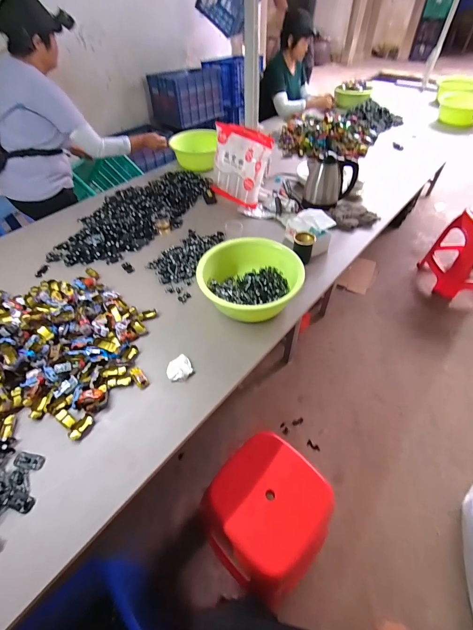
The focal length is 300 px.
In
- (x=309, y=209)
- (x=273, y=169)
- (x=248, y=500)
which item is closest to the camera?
(x=248, y=500)

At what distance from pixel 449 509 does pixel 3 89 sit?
2.45 metres

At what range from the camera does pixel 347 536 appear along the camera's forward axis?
110.2 centimetres

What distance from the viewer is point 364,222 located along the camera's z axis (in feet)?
4.15

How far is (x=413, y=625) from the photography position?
3.021 feet

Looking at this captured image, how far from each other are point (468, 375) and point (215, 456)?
1.40 metres

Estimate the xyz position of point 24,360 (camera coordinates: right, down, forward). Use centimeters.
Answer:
(-55.6, 11.9, 77.7)

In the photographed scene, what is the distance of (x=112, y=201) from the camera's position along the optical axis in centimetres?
129.4

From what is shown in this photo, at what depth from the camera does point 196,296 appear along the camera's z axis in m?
0.99

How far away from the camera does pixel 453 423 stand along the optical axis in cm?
138.9

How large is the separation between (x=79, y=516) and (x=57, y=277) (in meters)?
0.79

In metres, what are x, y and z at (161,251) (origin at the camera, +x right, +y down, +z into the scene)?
(-0.289, -0.246, 1.137)

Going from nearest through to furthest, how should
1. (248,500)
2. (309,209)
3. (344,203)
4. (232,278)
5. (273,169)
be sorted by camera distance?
(248,500)
(232,278)
(309,209)
(344,203)
(273,169)

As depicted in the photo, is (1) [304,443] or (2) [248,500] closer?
(2) [248,500]

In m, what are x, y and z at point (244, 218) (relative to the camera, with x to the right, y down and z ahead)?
(0.035, -0.435, 1.329)

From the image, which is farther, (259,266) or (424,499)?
(424,499)

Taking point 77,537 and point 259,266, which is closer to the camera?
point 77,537

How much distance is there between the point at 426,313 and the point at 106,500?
2.01 m

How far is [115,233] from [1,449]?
794 mm

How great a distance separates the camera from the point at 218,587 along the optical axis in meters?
1.07

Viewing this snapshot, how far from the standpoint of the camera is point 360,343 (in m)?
1.67

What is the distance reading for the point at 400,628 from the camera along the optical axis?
48.5 centimetres

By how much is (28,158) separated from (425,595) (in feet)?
7.45
